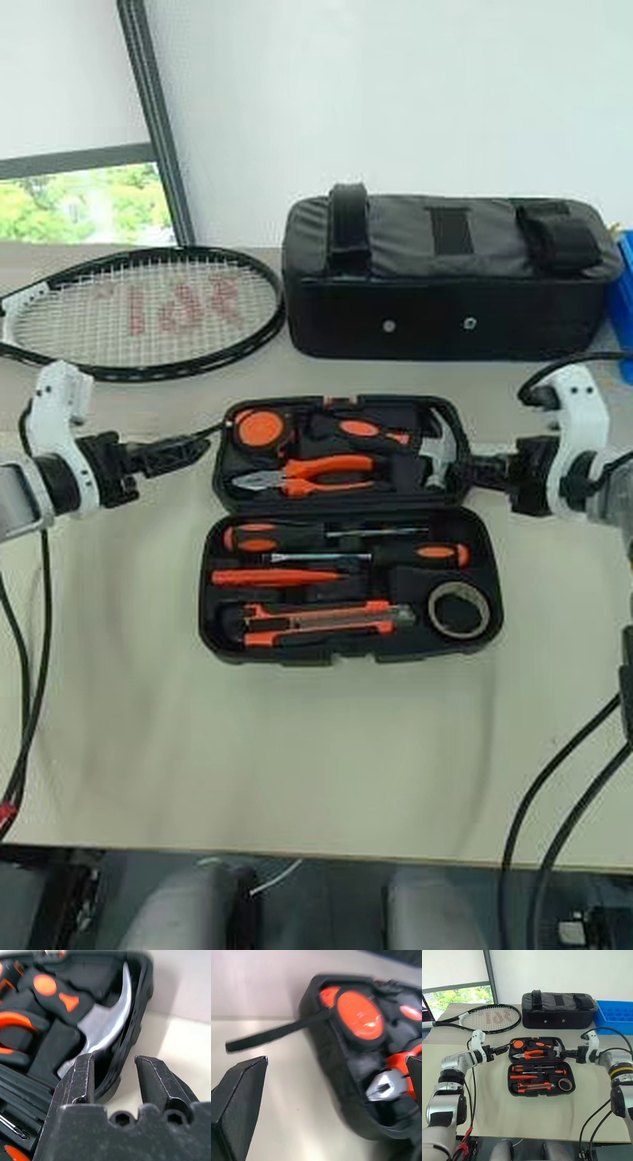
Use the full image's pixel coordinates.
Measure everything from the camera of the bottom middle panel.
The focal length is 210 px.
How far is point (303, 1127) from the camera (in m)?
0.130
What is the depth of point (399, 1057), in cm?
18.2
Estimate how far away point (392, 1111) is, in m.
0.152
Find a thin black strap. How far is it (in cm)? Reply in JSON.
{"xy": [276, 1033], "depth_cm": 13.1}
